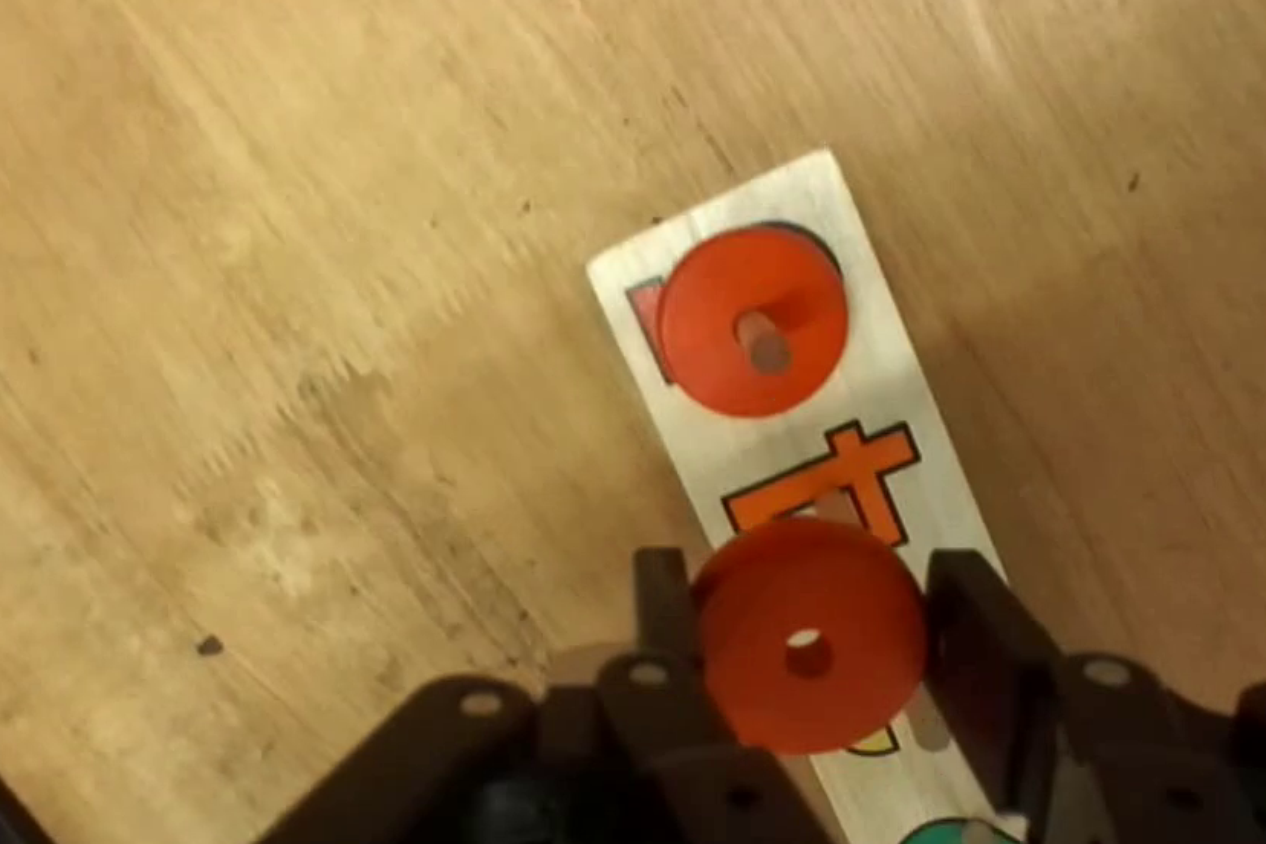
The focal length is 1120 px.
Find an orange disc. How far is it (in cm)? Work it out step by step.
Location: (757, 272)
Edge pixels: (656, 321), (846, 321)
Span in the image = 846 - 656 = 190 px
Physical span ~ 3.9 cm
Distance from the camera = focal length * physical span / span in the image = 1120 * 3.9 / 190 = 23.0 cm
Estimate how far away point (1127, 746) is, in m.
0.107
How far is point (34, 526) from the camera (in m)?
0.263
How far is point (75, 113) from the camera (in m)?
0.238
